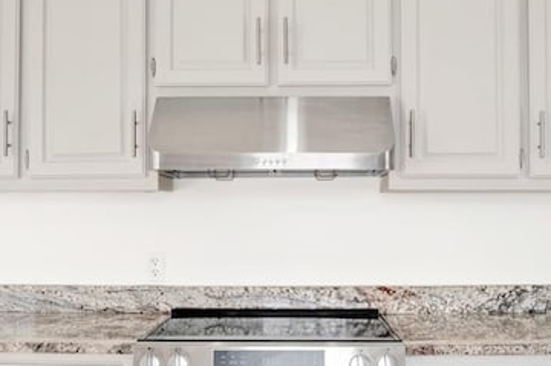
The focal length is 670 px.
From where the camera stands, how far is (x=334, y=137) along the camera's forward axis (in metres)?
2.24

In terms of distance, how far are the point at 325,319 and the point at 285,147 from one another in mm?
685

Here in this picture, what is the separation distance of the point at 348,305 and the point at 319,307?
114mm

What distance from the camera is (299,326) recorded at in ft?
7.82

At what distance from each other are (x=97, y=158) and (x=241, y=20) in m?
0.70

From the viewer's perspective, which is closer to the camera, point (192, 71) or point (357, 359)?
point (357, 359)

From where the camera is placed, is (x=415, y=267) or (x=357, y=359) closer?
(x=357, y=359)

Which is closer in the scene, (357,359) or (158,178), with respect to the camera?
(357,359)

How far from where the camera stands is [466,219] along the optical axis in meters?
2.63

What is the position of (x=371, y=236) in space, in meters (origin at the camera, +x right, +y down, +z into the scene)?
(0.38, 0.21, 2.63)

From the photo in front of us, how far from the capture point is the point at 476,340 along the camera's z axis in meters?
2.05

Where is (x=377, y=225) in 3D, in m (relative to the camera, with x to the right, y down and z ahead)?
(0.40, 0.17, 2.63)

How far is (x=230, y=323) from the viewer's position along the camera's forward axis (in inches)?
95.5

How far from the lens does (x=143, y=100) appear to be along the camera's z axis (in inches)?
93.4

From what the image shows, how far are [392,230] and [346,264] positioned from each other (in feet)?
0.74

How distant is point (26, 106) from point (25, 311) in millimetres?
808

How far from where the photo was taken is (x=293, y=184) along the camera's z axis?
2.65m

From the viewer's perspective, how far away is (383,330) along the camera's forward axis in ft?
7.32

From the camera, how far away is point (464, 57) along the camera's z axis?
2343 mm

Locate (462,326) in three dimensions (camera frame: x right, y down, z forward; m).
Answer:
(0.65, 0.50, 2.29)

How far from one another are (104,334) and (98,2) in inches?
45.2
